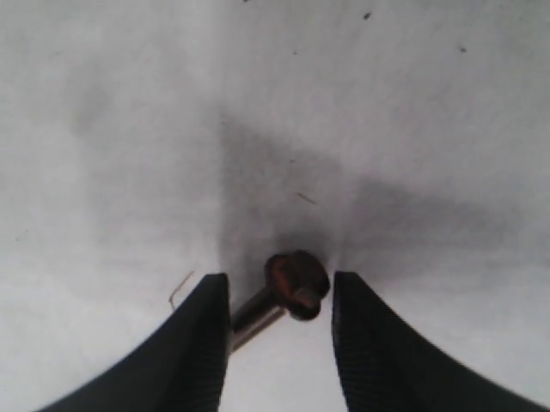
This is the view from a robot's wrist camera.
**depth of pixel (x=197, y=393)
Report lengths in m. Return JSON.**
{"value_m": 0.079}

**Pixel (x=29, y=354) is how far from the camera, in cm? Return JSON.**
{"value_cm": 16.8}

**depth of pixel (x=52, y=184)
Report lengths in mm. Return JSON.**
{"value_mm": 136}

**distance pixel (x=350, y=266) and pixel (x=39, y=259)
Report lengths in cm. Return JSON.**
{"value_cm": 10.7}

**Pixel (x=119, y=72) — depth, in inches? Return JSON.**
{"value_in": 4.7}

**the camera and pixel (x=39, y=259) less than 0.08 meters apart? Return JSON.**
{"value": false}

